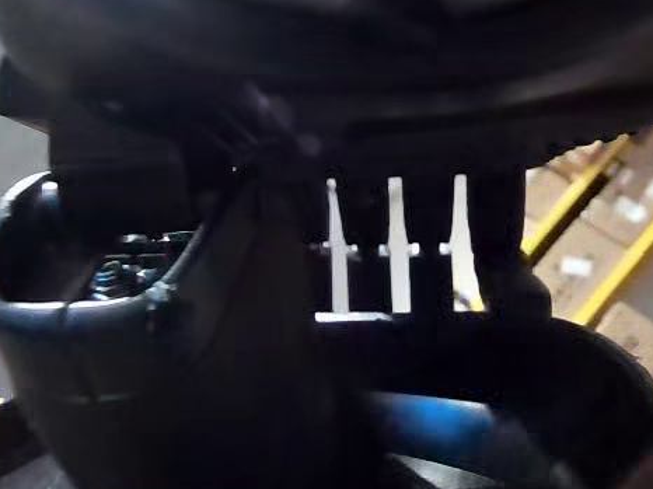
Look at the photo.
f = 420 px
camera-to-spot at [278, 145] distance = 0.062 m
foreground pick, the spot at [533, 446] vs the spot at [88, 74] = the spot at [88, 74]
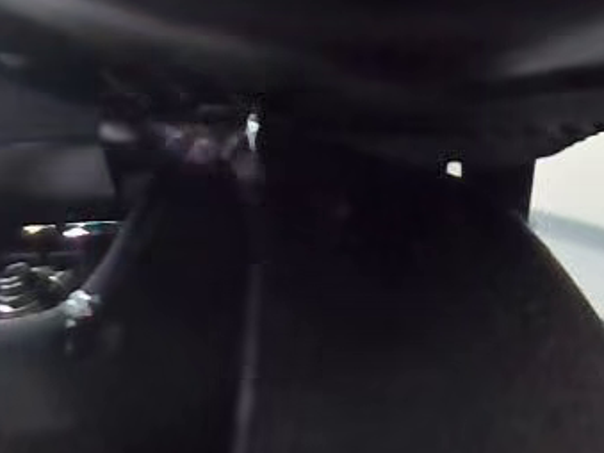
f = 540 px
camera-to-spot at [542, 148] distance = 0.069 m
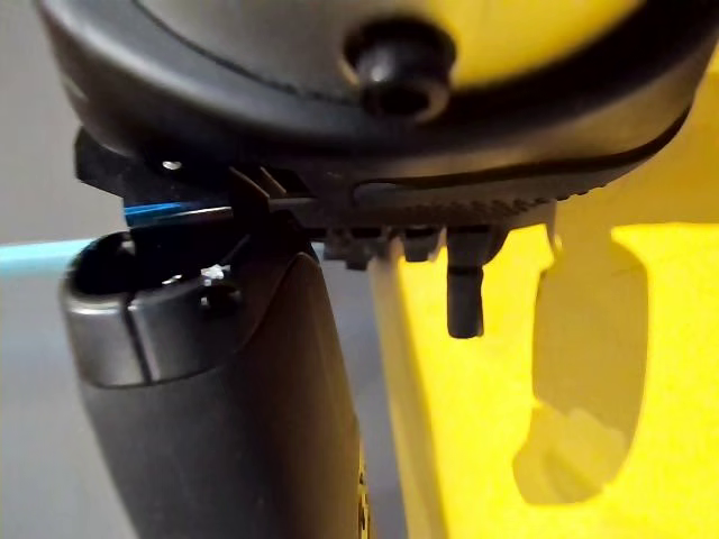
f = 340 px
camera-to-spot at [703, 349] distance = 0.076 m
